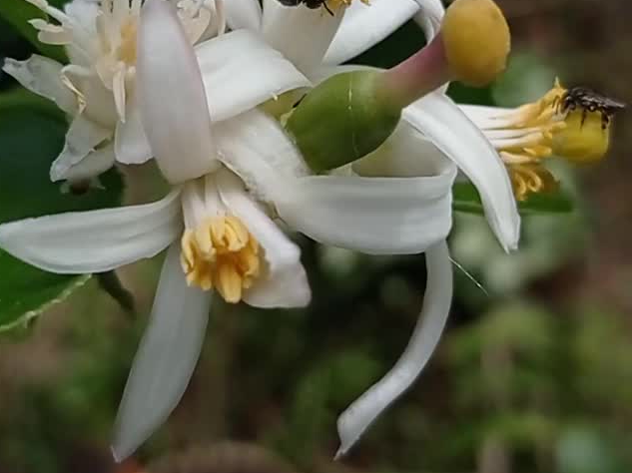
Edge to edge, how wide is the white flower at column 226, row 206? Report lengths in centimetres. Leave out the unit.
4.6
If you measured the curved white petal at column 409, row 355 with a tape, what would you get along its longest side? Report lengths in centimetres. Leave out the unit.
2.5
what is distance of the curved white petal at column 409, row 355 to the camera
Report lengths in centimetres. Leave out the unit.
22.3
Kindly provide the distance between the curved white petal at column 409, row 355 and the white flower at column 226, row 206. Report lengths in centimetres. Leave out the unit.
2.8
